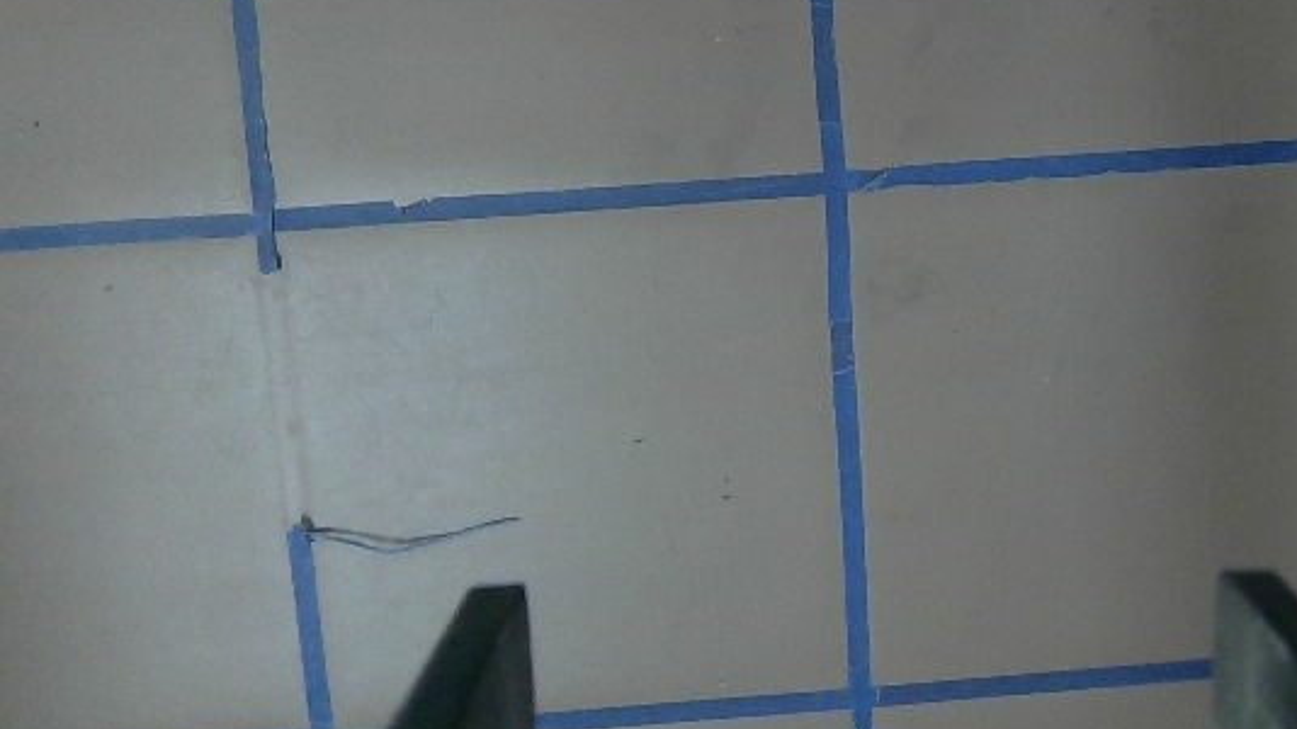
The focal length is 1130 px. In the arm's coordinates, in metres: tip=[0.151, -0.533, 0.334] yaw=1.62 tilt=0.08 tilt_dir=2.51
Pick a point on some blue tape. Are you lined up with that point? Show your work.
Blue tape: at (304, 574)
Where the gripper would land: (779, 295)
Gap right in the image: about -0.218 m
Gap up in the image: about -0.122 m
Image right, in the arm's axes = (cos(yaw), sin(yaw)) = (cos(1.62), sin(1.62)) = (-0.049, 0.999)
Image up, in the arm's axes = (-sin(yaw), cos(yaw)) = (-0.999, -0.049)
Move = gap right * image right + gap up * image up = -0.218 * (-0.049, 0.999) + (-0.122) * (-0.999, -0.049) = (0.133, -0.212) m
New position = tip + move = (0.151, -0.533) + (0.133, -0.212) = (0.284, -0.745) m
Length of the move = sqrt(0.133^2 + (-0.212)^2) = 0.250 m
Lined up (within 0.02 m)? 0.250 >= 0.02, so no
